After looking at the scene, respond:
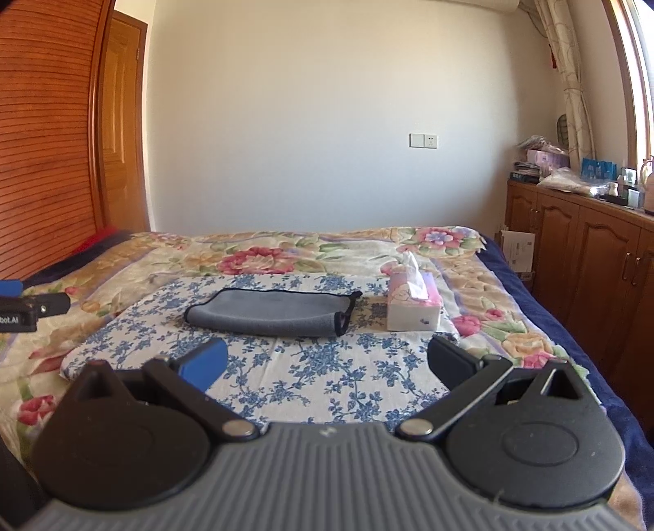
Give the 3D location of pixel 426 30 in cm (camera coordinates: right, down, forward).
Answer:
(61.7, -150.5, 140.4)

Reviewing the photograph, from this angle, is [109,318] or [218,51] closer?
[109,318]

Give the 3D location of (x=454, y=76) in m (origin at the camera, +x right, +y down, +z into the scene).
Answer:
(0.784, -1.196, 1.503)

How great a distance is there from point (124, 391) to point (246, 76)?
2.066 metres

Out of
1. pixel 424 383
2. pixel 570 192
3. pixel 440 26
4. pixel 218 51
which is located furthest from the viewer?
pixel 218 51

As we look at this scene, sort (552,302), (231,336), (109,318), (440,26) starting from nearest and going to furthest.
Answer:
(231,336) < (109,318) < (552,302) < (440,26)

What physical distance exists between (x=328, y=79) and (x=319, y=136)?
378 millimetres

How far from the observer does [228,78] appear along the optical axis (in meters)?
1.627

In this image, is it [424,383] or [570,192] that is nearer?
[424,383]

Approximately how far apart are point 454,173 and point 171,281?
66.04 inches

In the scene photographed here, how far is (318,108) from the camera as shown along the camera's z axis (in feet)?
5.490

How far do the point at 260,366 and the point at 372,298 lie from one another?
30.0cm

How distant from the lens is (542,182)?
4.116 feet

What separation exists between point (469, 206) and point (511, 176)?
1.202 feet

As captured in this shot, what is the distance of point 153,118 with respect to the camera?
1744mm

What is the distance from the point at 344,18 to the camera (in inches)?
56.32

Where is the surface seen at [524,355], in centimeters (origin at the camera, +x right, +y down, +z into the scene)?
(34.9, 15.7, 44.3)

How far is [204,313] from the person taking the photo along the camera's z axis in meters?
0.521

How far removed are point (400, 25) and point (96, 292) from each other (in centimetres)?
207.9

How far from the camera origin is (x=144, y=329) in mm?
502

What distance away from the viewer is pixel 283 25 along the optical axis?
1472 millimetres

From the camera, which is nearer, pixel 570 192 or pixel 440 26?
pixel 570 192

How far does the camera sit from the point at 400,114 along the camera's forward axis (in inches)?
64.48
